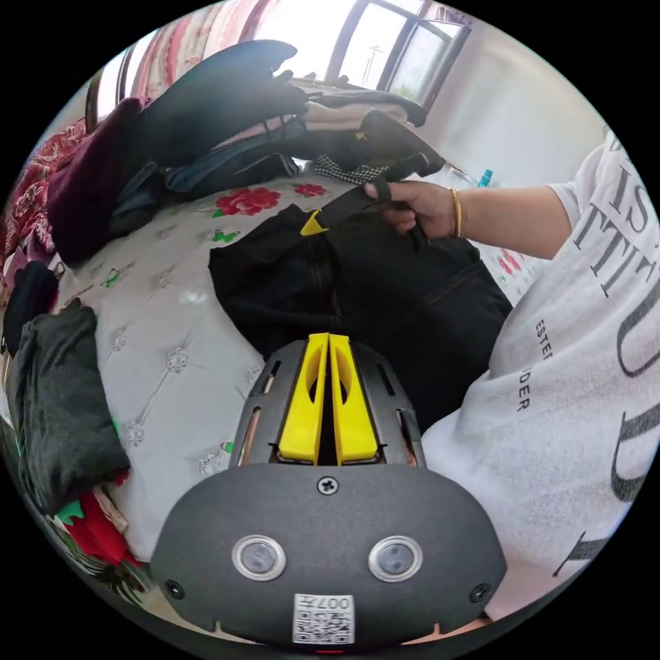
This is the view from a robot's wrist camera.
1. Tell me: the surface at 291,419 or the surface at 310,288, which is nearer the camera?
The surface at 291,419, it seems.
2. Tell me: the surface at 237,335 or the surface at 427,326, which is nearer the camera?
The surface at 237,335, it seems.
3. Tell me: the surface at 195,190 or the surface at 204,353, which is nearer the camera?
The surface at 204,353, it seems.
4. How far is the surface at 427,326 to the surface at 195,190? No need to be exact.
It's about 520 millimeters.
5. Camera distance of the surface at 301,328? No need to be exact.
Approximately 225 millimeters.
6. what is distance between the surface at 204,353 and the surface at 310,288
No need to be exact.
It's about 155 millimeters.
